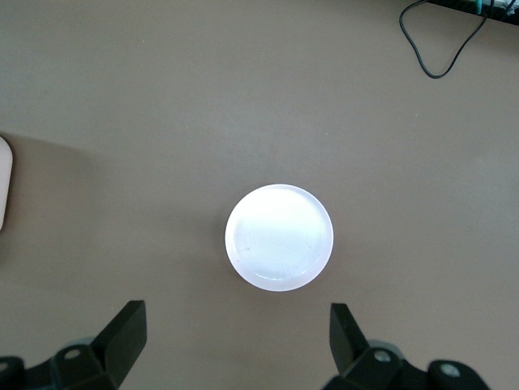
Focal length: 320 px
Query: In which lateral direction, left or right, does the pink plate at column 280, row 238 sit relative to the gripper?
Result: Right, judging by the image.
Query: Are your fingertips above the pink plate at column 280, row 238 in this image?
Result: No.
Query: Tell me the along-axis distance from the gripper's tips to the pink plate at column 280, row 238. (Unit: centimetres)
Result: 37.7 cm or so.
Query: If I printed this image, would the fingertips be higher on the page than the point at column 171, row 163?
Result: No.
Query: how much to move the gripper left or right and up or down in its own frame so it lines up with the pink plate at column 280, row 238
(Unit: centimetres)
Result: You'd move 4.7 cm right and 5.7 cm down.
